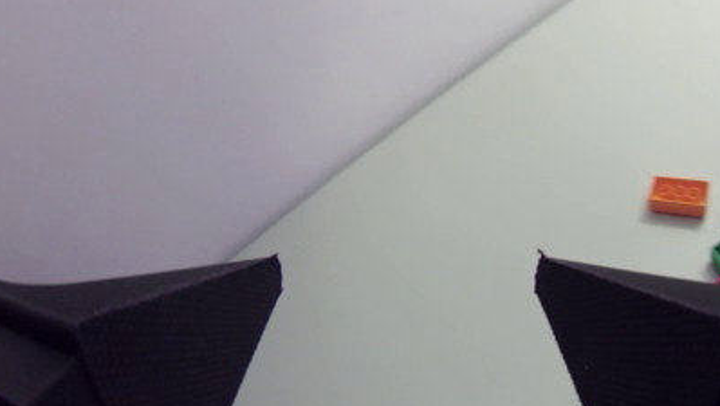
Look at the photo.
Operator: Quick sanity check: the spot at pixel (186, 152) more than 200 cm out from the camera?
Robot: no
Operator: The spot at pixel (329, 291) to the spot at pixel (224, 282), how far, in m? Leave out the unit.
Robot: 0.485
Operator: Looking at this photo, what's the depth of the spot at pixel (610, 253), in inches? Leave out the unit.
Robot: 13.6
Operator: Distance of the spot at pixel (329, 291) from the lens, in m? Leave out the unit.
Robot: 0.557
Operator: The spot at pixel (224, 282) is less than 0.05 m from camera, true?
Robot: no
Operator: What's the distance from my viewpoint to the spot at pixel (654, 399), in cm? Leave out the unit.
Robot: 5.3
